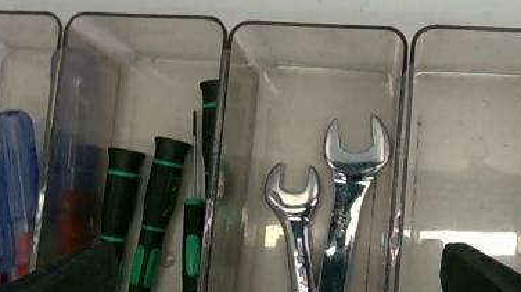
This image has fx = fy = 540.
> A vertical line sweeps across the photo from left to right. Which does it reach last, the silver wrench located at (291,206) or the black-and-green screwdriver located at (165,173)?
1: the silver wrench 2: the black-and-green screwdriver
1
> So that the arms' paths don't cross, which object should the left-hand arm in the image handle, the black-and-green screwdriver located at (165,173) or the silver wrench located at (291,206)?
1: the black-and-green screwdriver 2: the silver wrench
1
